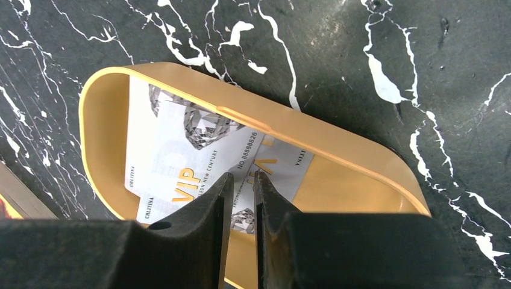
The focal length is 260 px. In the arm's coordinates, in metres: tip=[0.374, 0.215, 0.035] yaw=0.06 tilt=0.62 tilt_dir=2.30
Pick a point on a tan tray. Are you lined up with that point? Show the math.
Tan tray: at (359, 180)
Going straight down, the gripper lands at: (244, 175)
Error right in the picture: about 0.062 m
Error up in the picture: about 0.002 m
Picture right, in the arm's axes = (cos(yaw), sin(yaw)) = (cos(0.06), sin(0.06)) = (0.998, 0.060)
Picture up, in the arm's axes = (-sin(yaw), cos(yaw)) = (-0.060, 0.998)
Move = error right * picture right + error up * picture up = 0.062 * (0.998, 0.060) + 0.002 * (-0.060, 0.998) = (0.062, 0.006) m
New position = tip + move = (0.374, 0.215) + (0.062, 0.006) = (0.436, 0.221) m
Length of the move = sqrt(0.062^2 + 0.006^2) = 0.062 m
Lined up (within 0.02 m)? 0.062 >= 0.02, so no
